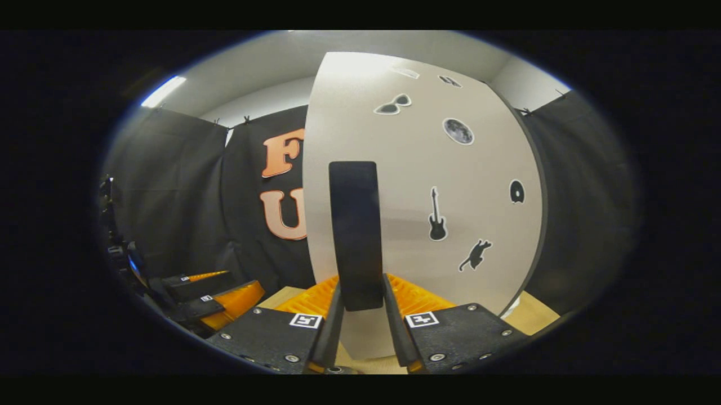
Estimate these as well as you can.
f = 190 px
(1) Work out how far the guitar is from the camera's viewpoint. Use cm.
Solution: approx. 17.1cm
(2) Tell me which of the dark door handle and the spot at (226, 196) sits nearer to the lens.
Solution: the dark door handle
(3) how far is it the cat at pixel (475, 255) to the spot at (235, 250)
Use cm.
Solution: approx. 107.7cm
